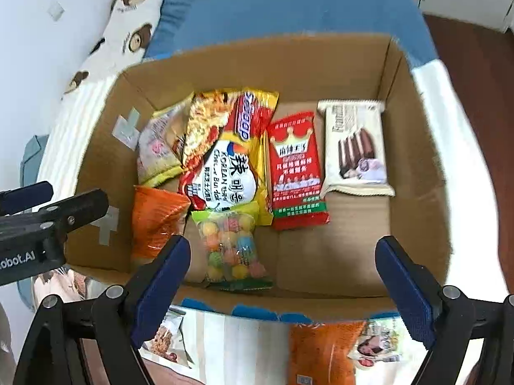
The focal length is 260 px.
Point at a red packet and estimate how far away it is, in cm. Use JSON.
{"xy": [295, 169], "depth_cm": 27.9}
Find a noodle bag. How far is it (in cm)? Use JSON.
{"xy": [227, 156], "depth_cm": 27.0}
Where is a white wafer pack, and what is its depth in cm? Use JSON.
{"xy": [356, 147], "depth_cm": 25.6}
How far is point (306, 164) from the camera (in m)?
0.276
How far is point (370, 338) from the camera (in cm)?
20.0
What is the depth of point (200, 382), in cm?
22.6
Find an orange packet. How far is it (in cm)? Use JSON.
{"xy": [320, 355], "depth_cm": 20.5}
